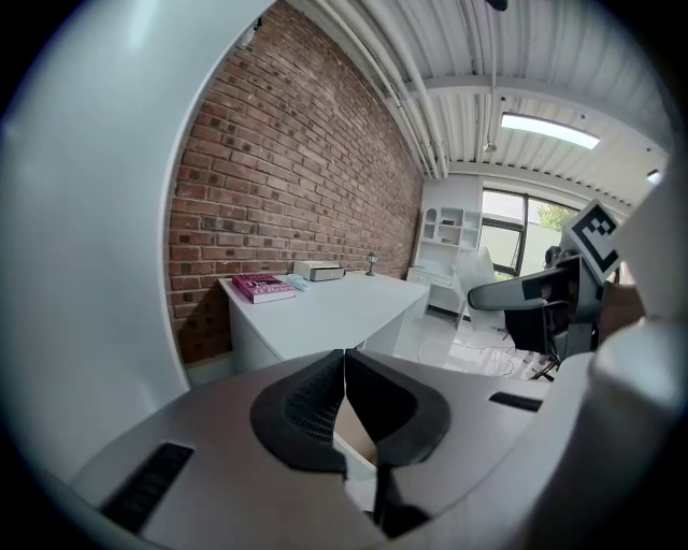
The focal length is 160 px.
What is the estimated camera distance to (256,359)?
1.408 feet

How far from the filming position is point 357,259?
4.751 ft

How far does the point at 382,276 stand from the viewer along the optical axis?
1.34m

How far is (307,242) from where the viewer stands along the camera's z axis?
0.95m

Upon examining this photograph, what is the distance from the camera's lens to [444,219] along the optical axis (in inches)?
105.26

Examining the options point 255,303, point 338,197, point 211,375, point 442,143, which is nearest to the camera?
point 255,303

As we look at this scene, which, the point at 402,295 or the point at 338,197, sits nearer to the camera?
the point at 402,295

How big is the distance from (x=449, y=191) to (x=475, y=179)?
23.05 inches

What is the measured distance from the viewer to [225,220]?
0.56 metres

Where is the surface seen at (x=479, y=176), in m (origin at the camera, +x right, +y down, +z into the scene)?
(2.634, -1.874, 2.297)

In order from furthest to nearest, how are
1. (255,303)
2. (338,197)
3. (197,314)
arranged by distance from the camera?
(338,197)
(197,314)
(255,303)

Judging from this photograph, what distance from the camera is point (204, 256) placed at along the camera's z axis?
0.53 meters

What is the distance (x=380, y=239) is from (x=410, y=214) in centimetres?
118.5

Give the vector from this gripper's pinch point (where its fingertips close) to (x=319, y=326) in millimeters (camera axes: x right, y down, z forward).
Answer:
(-68, 82, 296)

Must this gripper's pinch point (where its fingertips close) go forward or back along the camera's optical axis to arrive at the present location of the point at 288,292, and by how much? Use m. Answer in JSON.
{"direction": "forward", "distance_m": 0.428}

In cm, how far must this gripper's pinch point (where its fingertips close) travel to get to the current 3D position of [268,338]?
26.8

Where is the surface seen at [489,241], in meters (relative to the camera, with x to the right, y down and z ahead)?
(2.930, -0.654, 2.571)

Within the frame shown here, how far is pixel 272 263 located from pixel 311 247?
274 mm

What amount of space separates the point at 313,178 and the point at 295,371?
100.2 centimetres

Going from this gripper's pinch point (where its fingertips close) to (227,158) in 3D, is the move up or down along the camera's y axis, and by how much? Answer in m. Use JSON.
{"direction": "up", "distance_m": 0.514}

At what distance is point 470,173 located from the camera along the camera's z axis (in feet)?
7.73

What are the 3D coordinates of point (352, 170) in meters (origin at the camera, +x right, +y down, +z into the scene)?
(0.068, -0.786, 1.109)

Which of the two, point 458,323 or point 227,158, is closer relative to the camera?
point 227,158

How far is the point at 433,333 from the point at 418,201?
93.84 inches

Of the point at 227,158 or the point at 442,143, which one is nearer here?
the point at 227,158

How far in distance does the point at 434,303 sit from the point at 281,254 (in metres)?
3.09

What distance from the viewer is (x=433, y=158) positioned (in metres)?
2.06
